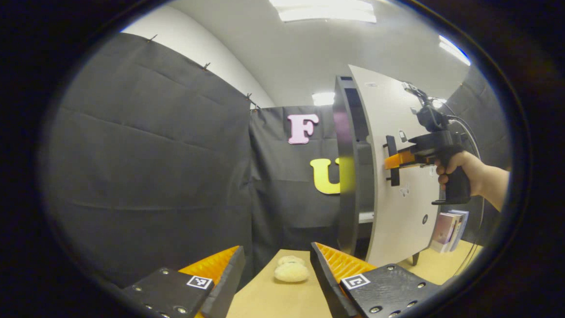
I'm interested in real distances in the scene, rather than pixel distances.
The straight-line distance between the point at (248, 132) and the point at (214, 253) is 1.07 metres.
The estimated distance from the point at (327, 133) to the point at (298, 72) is 1.76 metres.
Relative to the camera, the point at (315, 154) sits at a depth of 1.22 metres.
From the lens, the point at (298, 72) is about 2.29 metres away.
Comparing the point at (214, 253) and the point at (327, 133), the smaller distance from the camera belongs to the point at (214, 253).
